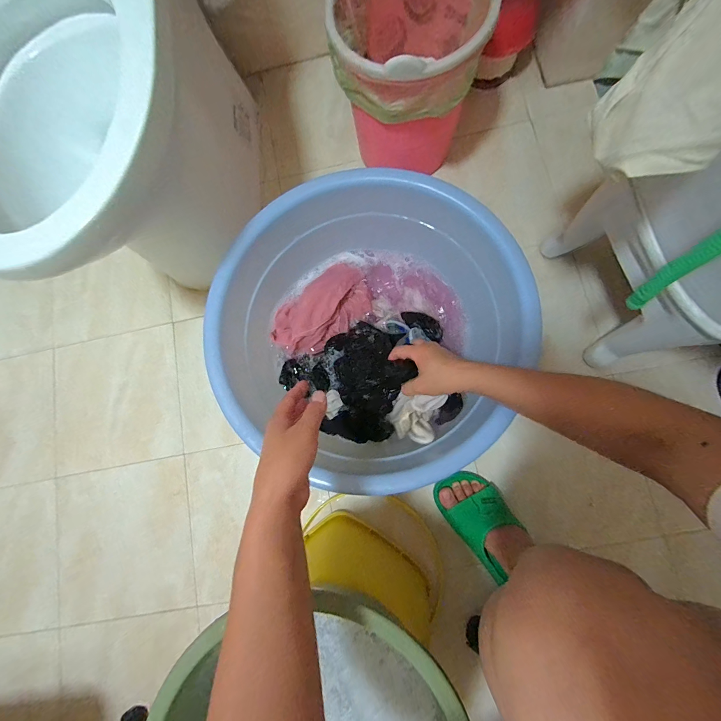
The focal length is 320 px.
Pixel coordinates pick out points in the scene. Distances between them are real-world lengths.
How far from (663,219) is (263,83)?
88.0cm

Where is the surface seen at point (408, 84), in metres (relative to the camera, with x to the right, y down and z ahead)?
(0.070, -0.406, 0.466)

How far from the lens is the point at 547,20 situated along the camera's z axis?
2.242 ft

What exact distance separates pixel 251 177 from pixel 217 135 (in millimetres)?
144

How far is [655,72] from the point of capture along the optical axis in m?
0.239

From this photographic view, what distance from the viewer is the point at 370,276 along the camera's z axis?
658 mm

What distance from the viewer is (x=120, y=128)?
1.116 feet

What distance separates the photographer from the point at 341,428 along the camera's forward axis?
0.600 metres

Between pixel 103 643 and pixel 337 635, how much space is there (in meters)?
0.557

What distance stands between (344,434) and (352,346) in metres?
0.167

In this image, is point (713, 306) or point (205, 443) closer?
point (713, 306)

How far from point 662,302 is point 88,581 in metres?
1.116

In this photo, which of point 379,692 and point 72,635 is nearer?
point 379,692

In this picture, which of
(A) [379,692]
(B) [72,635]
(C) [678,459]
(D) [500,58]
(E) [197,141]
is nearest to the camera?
(C) [678,459]

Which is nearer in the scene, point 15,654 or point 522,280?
point 522,280

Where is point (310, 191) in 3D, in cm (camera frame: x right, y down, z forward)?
(-8.2, -27.9, 52.4)

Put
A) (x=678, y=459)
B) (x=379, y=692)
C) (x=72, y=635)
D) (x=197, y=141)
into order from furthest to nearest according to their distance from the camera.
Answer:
(x=72, y=635), (x=197, y=141), (x=379, y=692), (x=678, y=459)

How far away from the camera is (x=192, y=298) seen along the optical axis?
73.4cm

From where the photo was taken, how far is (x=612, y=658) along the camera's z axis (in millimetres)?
167

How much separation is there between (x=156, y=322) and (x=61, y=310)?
24.7 cm

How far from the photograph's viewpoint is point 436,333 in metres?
0.633

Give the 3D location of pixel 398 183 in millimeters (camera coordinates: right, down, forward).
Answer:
(62, -286, 514)

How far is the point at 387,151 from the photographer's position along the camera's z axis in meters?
0.661
